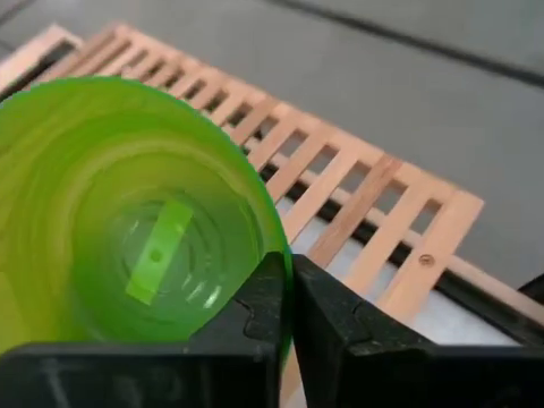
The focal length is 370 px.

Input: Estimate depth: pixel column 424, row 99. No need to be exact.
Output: 1.5 m
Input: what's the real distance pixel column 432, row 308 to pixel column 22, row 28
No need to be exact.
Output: 2.6 m
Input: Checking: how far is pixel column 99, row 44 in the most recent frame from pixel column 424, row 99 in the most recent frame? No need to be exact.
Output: 1.4 m
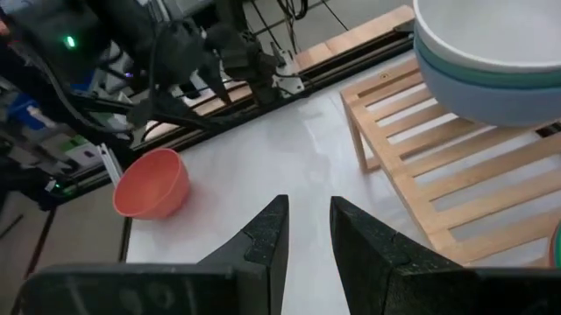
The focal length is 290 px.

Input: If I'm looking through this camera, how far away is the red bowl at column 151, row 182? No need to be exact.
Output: 0.6 m
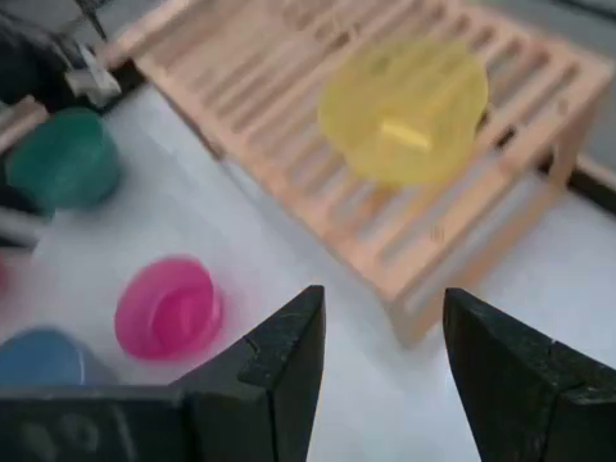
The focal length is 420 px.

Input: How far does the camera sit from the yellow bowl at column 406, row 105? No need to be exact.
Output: 0.3 m
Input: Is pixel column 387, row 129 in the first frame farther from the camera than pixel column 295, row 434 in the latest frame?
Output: yes
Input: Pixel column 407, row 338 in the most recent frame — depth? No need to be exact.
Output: 0.4 m
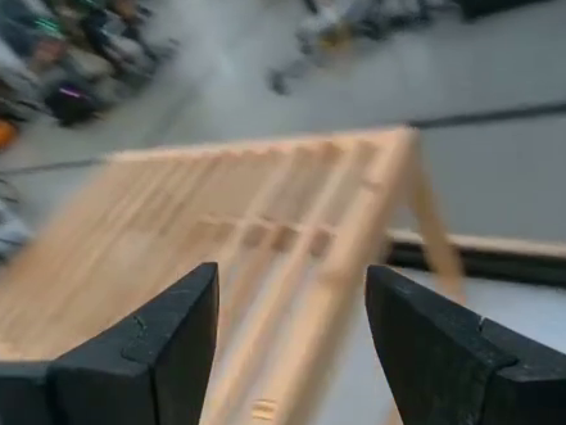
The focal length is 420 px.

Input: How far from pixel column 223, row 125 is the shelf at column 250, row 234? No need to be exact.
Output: 2.5 m
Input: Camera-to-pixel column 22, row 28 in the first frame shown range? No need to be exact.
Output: 2.1 m
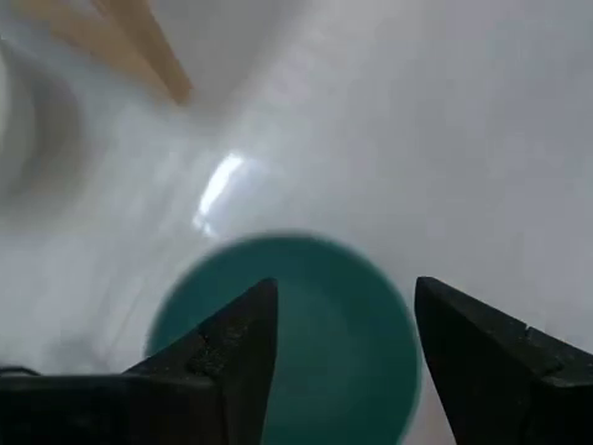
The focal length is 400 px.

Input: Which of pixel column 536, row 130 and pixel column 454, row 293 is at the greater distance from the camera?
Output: pixel column 536, row 130
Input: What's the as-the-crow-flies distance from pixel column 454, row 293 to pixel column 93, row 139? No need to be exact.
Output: 0.3 m
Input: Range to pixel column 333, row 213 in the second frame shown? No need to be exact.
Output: 0.1 m
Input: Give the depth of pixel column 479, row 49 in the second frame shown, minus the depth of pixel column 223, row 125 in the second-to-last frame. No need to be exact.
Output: -2.4 m
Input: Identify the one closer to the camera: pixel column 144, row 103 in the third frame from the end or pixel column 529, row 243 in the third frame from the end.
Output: pixel column 529, row 243 in the third frame from the end
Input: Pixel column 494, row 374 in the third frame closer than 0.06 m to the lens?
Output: no
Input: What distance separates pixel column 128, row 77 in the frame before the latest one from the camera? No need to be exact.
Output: 4.3 m
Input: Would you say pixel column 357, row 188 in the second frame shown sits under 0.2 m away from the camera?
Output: no
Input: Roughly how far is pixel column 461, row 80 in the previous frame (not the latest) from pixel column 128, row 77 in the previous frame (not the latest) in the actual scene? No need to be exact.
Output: 3.5 m
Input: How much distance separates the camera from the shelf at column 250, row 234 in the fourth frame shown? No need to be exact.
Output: 0.3 m
